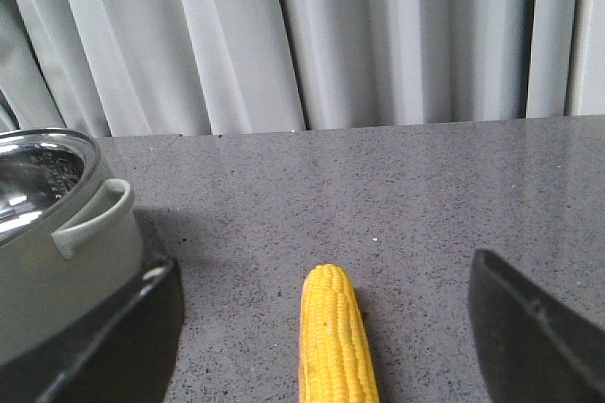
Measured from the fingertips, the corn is 212 millimetres away.
